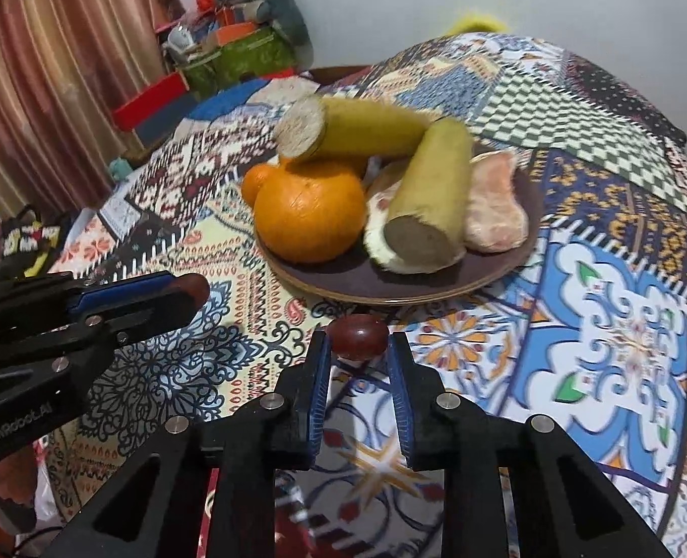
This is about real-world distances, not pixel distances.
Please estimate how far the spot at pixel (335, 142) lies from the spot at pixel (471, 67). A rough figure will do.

Close to 31cm.

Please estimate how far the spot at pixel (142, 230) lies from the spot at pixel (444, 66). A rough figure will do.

Close to 43cm.

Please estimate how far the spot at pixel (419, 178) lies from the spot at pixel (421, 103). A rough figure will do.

Close to 22cm.

